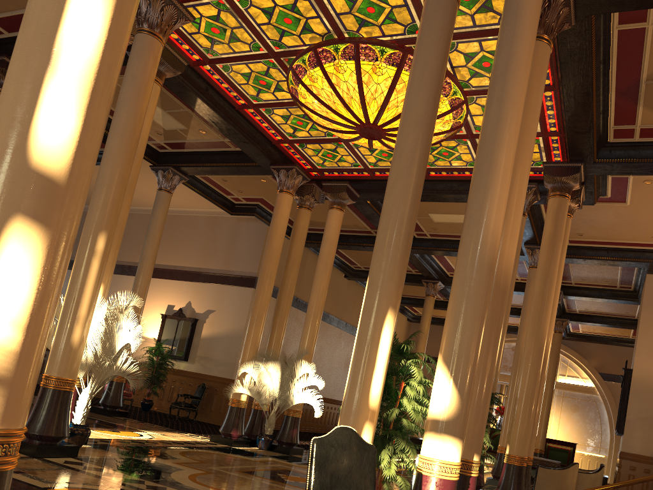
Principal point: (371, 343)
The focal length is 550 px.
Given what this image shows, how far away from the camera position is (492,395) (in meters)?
9.60

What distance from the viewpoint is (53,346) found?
6.57 meters

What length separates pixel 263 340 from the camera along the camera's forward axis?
55.0 ft

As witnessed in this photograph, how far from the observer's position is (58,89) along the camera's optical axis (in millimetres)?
1970

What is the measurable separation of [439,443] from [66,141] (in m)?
3.48

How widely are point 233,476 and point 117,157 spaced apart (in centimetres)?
435

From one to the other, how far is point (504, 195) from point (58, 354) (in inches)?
209

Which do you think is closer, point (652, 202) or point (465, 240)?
point (465, 240)

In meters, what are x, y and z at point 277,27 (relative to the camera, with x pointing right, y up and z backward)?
(-1.36, 4.42, -7.75)

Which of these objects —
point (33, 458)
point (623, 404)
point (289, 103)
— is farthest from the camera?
point (623, 404)

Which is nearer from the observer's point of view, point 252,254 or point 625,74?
point 625,74

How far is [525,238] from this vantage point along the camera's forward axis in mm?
13363

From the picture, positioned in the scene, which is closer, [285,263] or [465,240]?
[465,240]

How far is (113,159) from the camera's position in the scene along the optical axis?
682cm

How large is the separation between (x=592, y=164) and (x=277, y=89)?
5460 millimetres

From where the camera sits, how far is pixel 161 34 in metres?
7.12

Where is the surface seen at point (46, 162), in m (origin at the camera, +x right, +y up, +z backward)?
(-1.15, 0.64, -1.95)

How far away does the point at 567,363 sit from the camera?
25172mm

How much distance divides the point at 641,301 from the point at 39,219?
1550 centimetres

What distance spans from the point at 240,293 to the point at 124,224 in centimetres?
813

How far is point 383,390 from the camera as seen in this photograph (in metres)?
5.62

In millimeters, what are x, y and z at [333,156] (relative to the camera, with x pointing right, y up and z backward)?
(-822, 3883, -11507)

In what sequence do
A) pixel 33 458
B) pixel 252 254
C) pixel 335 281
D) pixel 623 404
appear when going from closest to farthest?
1. pixel 33 458
2. pixel 623 404
3. pixel 252 254
4. pixel 335 281
